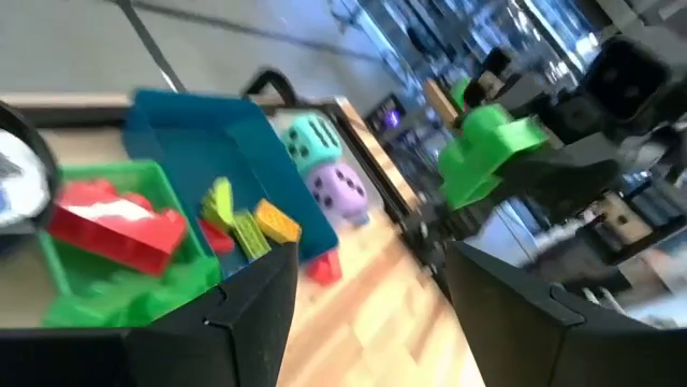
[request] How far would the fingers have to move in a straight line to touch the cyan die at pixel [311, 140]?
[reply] It measures 44.5 cm.
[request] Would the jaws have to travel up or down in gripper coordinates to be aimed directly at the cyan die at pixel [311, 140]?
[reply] To aim directly at the cyan die at pixel [311, 140], the end effector must shift, in its own frame, down.
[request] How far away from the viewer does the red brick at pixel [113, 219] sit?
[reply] Somewhere near 27.9 cm.
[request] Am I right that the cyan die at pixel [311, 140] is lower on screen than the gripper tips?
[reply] No.
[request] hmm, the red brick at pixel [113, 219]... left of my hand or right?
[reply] Left, judging by the image.
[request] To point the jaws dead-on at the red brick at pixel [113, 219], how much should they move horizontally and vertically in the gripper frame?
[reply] Move 19.9 cm to the left and 5.7 cm down.
